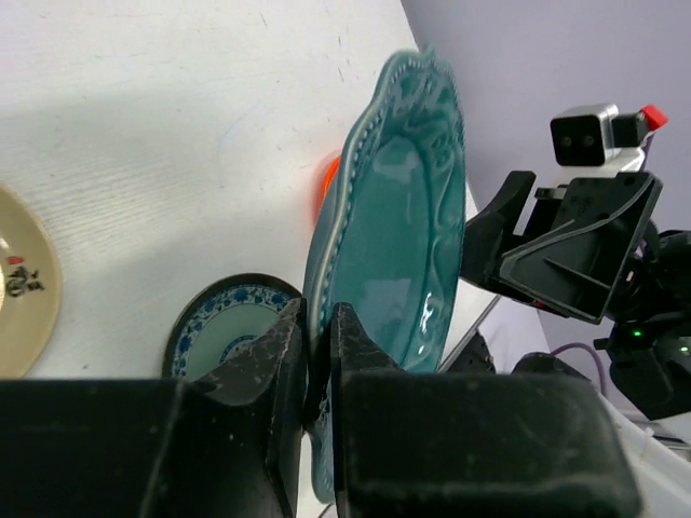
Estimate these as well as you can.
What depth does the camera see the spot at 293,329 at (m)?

0.111 meters.

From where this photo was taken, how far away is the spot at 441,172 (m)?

0.227 meters.

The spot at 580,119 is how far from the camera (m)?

0.304 meters.

